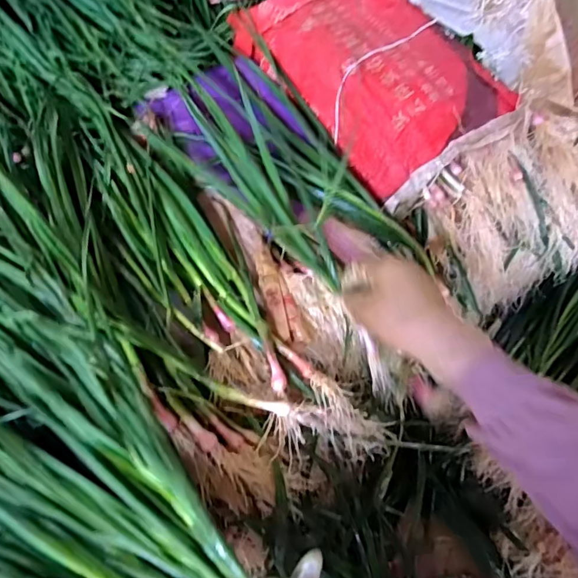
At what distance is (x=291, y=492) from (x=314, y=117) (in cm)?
43.1

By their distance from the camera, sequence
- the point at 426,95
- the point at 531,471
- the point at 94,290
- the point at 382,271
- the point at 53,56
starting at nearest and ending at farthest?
the point at 531,471, the point at 382,271, the point at 94,290, the point at 426,95, the point at 53,56

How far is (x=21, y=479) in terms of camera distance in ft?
1.424

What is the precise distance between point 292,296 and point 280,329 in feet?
0.125

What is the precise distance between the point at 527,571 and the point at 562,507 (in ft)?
1.094

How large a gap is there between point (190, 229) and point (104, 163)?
15.9cm

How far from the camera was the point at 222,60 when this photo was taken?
2.049ft

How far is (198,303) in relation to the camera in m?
0.483

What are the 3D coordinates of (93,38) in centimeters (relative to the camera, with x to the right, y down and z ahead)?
(-27.1, -34.7, 64.6)

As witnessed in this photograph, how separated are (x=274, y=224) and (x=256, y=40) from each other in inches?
11.02

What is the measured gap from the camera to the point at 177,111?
0.603m

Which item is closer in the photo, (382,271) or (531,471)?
(531,471)

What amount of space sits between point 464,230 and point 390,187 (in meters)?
0.099

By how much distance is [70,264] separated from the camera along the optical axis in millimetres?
473

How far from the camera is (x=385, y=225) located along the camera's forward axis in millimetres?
547

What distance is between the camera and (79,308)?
0.446 m

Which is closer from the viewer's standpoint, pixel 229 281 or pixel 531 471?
pixel 531 471

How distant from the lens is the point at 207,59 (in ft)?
2.056

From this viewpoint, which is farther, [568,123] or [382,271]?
[568,123]

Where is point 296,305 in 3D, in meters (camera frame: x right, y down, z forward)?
(0.008, 0.017, 0.494)

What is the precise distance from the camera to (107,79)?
25.36 inches

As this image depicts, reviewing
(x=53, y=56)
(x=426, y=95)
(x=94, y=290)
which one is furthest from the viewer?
(x=53, y=56)

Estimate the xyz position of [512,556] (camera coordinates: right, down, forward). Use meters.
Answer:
(0.274, 0.327, 0.583)
